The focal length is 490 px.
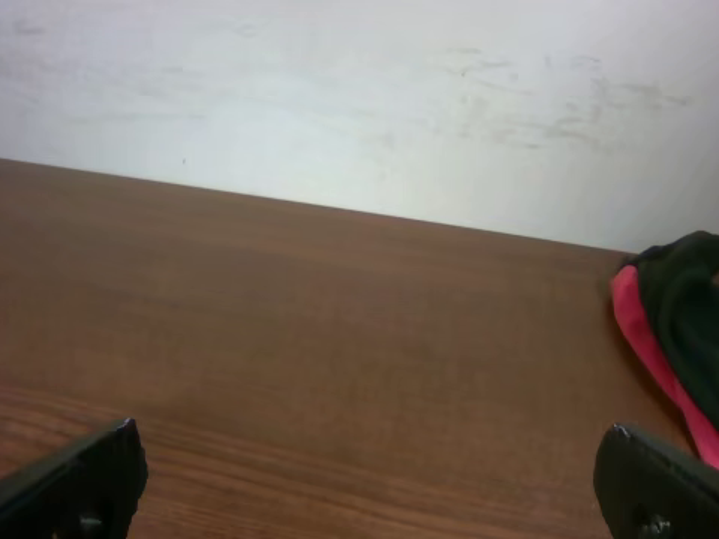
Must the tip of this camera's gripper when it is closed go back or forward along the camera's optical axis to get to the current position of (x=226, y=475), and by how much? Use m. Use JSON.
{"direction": "forward", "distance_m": 0.189}

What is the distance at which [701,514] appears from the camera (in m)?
0.066

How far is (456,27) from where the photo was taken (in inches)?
20.71

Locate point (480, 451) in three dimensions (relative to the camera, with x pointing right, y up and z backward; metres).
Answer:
(0.078, -0.118, -0.313)

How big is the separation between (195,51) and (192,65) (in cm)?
1.6

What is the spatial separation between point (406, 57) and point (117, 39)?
13.78 inches

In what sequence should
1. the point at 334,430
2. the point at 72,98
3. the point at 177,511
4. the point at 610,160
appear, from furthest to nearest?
the point at 72,98 > the point at 610,160 > the point at 334,430 > the point at 177,511

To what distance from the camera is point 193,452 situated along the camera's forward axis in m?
0.295

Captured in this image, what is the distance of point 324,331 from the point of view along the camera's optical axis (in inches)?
16.25

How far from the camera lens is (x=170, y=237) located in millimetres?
535

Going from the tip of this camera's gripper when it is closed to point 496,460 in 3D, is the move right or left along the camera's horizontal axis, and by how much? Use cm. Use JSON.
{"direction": "right", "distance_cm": 8.6}

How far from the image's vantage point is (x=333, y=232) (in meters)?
0.578

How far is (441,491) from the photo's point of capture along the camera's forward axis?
0.934ft

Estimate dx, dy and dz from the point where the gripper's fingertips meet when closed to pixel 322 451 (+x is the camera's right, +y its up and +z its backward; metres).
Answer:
(-0.025, -0.079, -0.210)

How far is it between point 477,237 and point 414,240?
0.282 ft

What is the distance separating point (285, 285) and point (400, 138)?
24.5 cm

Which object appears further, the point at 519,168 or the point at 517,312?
the point at 519,168

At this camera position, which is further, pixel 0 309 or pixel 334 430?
pixel 0 309

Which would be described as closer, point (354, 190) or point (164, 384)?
point (164, 384)

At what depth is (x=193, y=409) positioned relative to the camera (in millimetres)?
326

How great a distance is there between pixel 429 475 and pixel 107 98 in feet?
1.972

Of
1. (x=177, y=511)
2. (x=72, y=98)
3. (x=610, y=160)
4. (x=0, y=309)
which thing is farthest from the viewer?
(x=72, y=98)

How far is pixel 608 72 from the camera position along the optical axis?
523mm

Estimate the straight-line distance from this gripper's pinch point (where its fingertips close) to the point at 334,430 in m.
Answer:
0.237

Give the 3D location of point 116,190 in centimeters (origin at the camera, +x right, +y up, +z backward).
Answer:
(-31.4, 10.2, -63.2)

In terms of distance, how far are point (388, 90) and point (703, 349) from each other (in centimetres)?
41.0

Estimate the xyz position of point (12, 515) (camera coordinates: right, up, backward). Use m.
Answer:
(-0.044, -0.031, -0.062)
